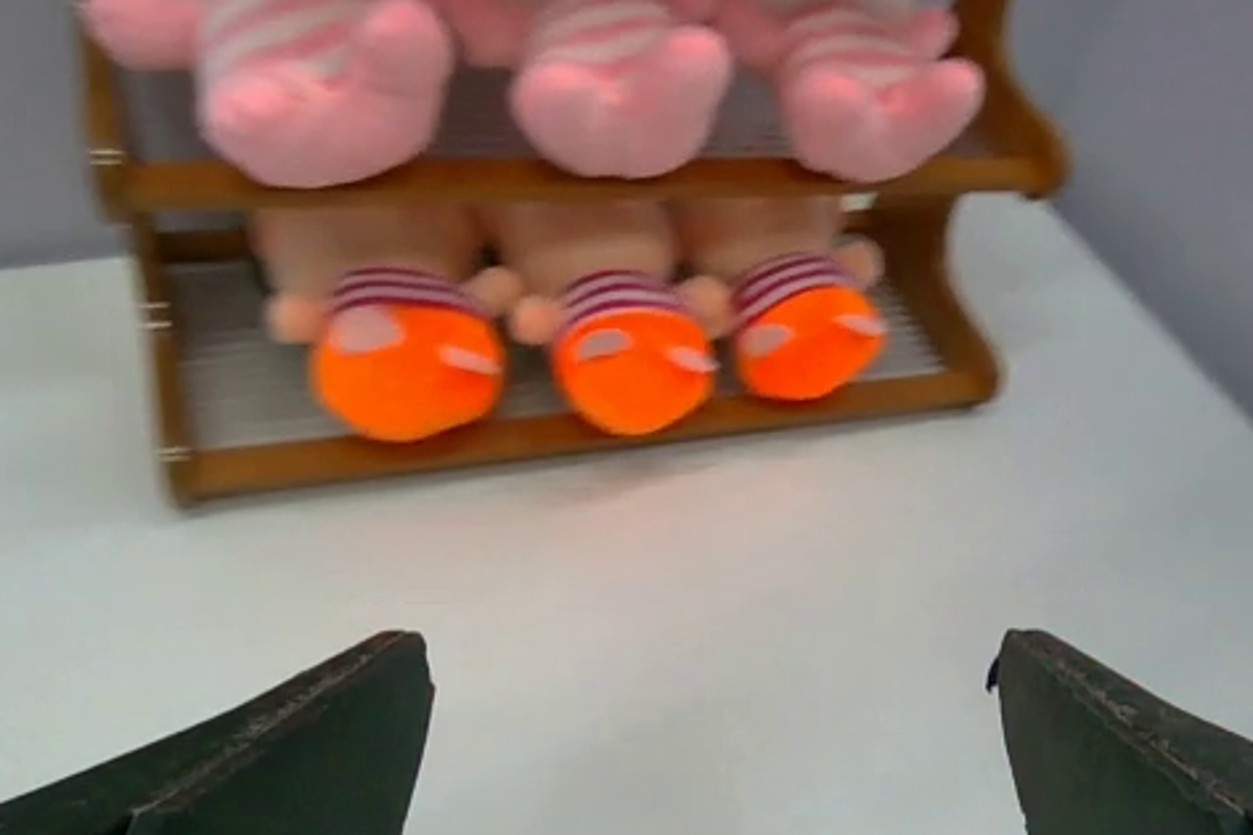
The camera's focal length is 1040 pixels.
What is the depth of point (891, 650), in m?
0.563
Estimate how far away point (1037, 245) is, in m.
0.842
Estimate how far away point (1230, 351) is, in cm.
82.9
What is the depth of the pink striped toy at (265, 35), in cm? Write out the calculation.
Physical span ≈ 13.2 cm
Endpoints: (94, 35), (446, 35)
Span in the image = 446 - 94 = 352 px
Depth = focal length · physical span / span in the image = 1040 · 13.2 / 352 = 39.0 cm
